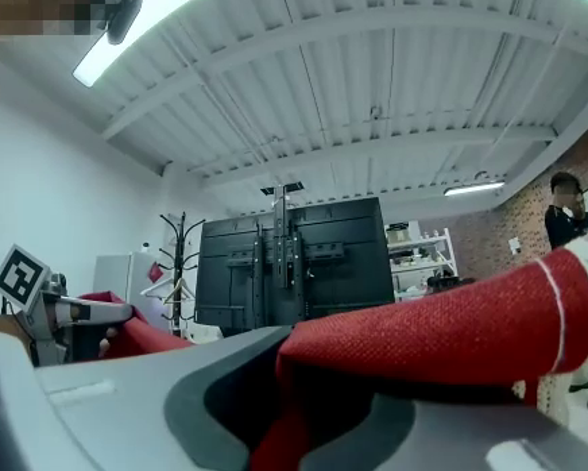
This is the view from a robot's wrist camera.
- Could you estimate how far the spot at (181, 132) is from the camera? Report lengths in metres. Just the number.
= 1.97
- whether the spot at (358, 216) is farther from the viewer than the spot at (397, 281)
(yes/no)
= No
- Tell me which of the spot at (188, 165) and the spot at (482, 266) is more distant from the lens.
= spot at (482, 266)
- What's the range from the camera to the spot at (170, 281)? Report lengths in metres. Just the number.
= 1.19
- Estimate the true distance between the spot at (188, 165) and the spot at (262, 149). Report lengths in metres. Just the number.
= 1.08
